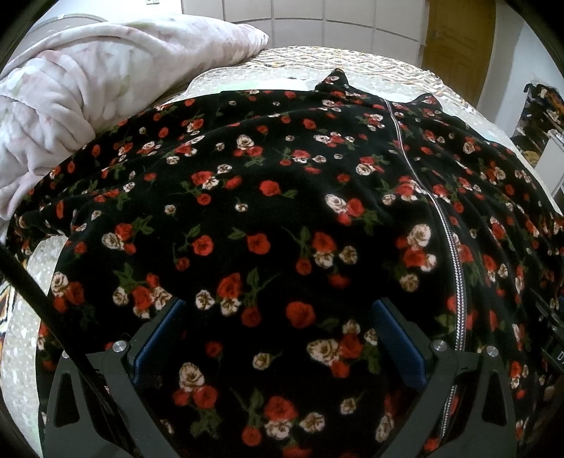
measured depth of the spot at (396, 149) ... 17 cm
the spot at (327, 98) depth from viewpoint ... 23 cm
estimated depth of the spot at (348, 98) ... 22 cm
the spot at (368, 105) range from camera ... 22 cm
